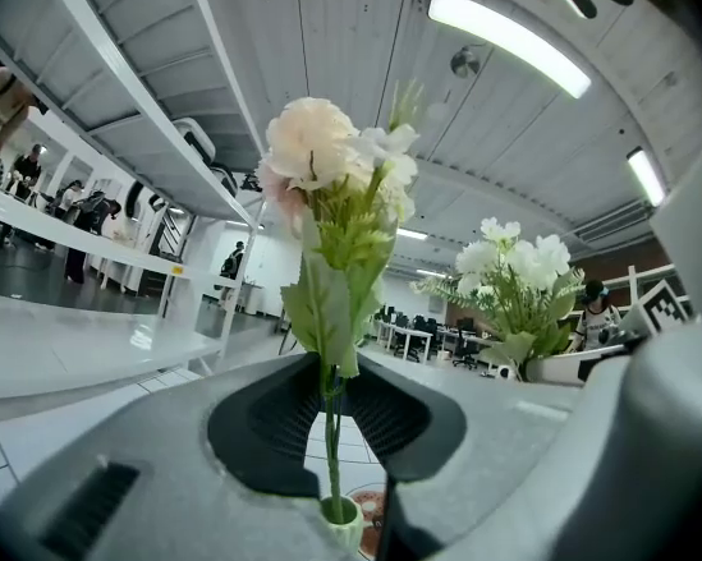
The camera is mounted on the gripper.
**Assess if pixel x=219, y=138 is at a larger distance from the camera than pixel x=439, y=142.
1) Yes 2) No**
2

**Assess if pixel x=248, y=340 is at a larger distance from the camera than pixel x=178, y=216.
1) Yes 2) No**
2

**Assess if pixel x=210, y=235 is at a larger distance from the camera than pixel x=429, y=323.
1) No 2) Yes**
1

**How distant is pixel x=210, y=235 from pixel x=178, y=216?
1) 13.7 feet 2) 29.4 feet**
1

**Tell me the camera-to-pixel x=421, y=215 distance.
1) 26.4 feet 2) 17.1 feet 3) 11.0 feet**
3

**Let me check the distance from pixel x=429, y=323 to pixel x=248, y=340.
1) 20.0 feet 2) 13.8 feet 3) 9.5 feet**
2

